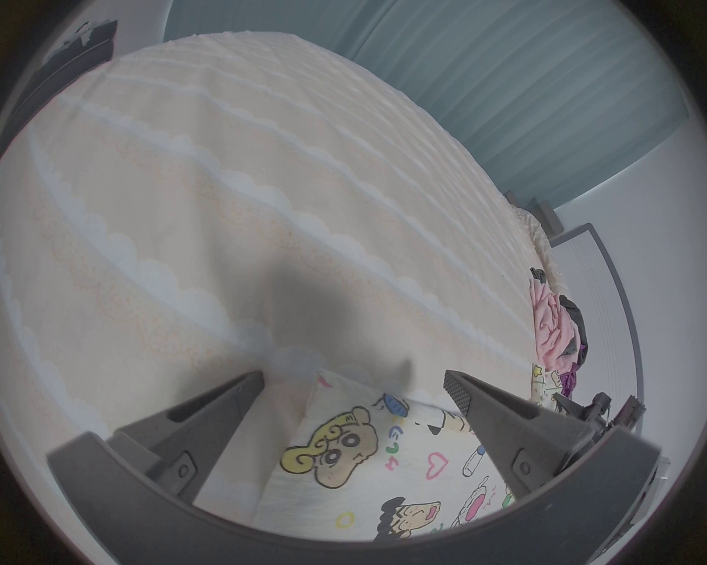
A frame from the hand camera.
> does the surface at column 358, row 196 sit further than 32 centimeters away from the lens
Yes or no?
No
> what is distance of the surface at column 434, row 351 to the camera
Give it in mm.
136 millimeters, roughly.
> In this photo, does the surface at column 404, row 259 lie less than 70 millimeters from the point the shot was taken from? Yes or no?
No
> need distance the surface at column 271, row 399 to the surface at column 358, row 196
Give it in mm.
154 millimeters
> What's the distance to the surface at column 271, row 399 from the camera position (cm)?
About 7.4 centimeters.
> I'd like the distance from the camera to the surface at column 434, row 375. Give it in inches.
Around 5.0 inches.
